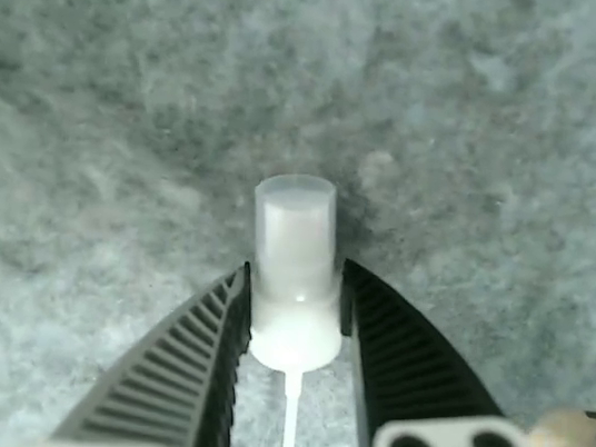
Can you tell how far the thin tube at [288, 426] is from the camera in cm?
About 14.8 centimetres
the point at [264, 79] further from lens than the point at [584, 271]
Nope
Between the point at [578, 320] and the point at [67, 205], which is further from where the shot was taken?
The point at [578, 320]
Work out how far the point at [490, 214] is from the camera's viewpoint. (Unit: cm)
About 12.1 centimetres
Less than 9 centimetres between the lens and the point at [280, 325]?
Nope
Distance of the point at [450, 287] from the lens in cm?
About 13.1 centimetres
